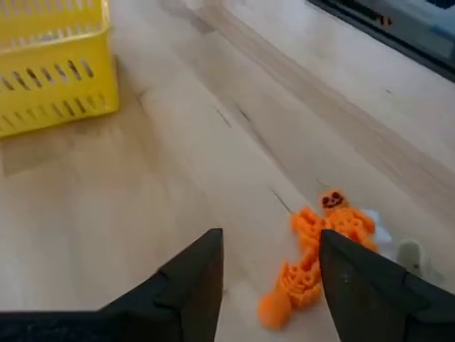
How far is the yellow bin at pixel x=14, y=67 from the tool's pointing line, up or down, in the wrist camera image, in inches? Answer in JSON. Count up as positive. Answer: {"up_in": 2.2}
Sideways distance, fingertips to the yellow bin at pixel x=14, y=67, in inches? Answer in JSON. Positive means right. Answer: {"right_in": -5.0}
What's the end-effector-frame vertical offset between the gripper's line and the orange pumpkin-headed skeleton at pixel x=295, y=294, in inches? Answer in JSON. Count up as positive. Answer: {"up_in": -1.1}
